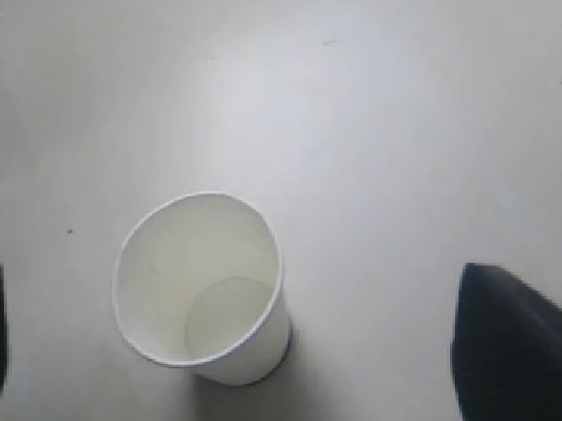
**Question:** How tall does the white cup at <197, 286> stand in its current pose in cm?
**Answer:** 8.4

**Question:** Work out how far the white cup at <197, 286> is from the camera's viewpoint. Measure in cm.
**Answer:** 36.9

